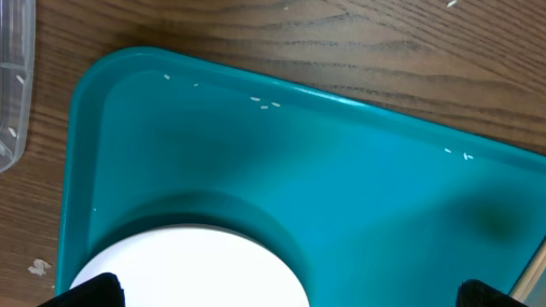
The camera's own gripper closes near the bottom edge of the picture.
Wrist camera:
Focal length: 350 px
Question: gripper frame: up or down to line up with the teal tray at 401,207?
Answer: down

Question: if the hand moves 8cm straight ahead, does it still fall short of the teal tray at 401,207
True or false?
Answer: true

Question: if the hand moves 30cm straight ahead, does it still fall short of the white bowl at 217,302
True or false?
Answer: false

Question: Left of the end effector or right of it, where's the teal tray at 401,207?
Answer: right

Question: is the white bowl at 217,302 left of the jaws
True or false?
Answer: true

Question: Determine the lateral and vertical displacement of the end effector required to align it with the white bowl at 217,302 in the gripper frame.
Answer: 6.0cm left, then 15.2cm down

